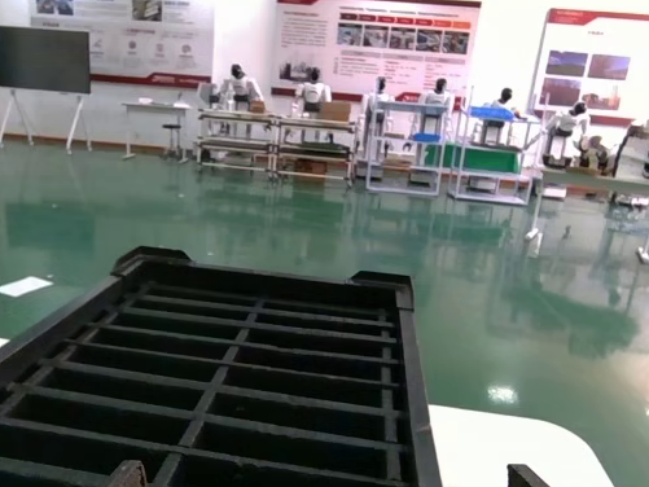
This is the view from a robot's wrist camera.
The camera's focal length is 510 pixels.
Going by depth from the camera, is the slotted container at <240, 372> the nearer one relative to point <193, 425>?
no
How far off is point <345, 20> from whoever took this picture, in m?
6.233
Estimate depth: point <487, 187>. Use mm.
6489
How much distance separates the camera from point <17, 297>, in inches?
96.0
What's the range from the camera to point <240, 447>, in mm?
347
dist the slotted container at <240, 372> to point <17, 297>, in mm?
2501
